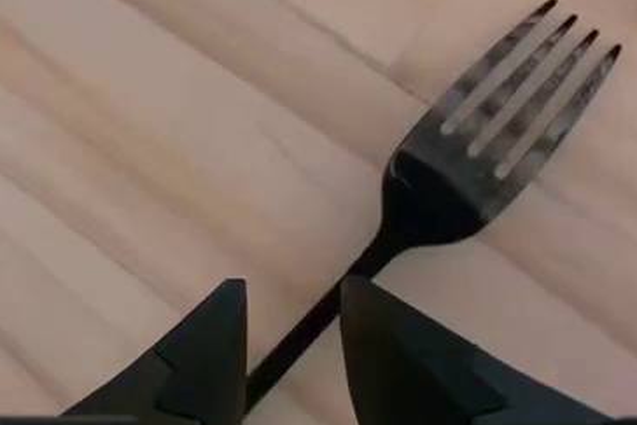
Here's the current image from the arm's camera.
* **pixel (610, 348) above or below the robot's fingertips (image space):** below
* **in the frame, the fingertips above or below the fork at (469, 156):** below
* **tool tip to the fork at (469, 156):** 47 mm
